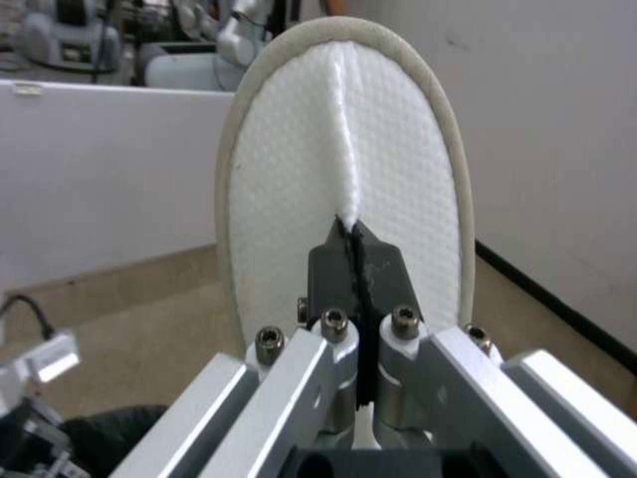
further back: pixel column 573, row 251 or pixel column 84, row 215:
pixel column 573, row 251
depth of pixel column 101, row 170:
0.86 meters
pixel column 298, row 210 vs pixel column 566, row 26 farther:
pixel column 566, row 26
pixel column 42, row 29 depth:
2.10 meters
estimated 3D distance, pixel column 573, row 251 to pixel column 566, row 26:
0.64 meters
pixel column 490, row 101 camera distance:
1.45 meters
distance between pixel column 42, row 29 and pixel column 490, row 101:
2.72 meters
